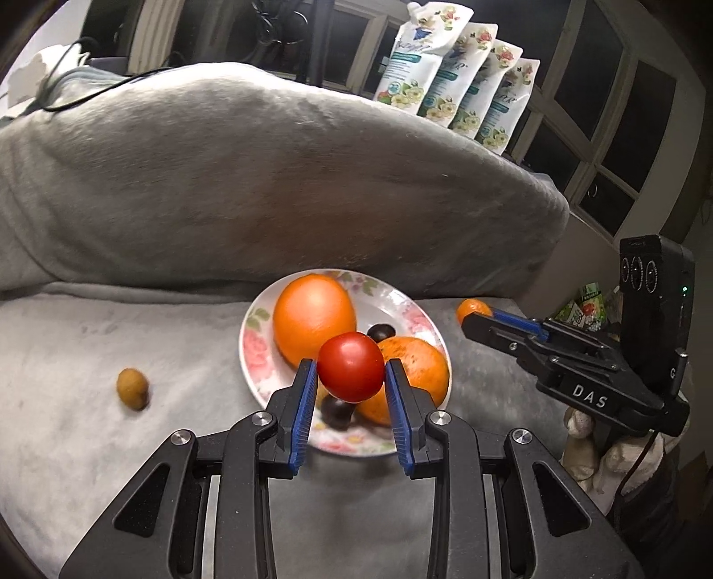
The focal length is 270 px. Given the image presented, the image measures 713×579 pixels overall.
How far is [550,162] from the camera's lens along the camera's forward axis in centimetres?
115.8

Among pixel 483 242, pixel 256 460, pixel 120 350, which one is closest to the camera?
pixel 256 460

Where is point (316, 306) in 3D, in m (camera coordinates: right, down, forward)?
(-0.025, 0.007, 0.192)

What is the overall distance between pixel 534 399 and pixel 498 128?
442 millimetres

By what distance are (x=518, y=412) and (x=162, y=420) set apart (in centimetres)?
34.0

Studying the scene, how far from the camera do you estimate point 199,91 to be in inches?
4.88

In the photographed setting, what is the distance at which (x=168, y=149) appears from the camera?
13.5 cm

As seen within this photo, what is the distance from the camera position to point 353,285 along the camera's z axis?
278mm

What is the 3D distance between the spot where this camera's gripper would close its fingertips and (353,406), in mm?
62

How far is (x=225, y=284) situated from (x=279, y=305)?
8.4 centimetres

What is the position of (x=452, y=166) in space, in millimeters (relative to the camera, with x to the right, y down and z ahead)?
(94, -120, 220)

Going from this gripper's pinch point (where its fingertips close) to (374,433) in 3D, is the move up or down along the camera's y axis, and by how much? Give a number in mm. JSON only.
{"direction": "down", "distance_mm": 64}

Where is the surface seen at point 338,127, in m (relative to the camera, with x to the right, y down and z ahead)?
(-0.009, -0.121, 0.170)

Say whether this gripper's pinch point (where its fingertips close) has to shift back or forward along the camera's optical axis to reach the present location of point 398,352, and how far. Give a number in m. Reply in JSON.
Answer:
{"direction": "forward", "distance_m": 0.049}

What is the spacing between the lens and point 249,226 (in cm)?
19.8

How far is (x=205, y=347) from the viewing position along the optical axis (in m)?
0.20

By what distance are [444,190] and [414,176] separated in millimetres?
40

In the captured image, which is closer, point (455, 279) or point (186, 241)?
point (186, 241)

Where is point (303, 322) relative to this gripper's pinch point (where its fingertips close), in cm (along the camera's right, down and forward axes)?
(-3.3, -1.7, 5.7)

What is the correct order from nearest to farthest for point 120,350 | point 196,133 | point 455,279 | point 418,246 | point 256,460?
1. point 256,460
2. point 196,133
3. point 120,350
4. point 418,246
5. point 455,279

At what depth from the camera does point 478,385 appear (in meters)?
0.26

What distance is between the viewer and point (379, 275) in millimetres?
297

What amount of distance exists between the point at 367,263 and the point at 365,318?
0.06m

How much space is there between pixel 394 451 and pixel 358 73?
1017 mm

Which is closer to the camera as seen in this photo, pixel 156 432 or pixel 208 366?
pixel 156 432

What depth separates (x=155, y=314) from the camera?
8.14 inches

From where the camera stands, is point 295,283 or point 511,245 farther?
point 511,245
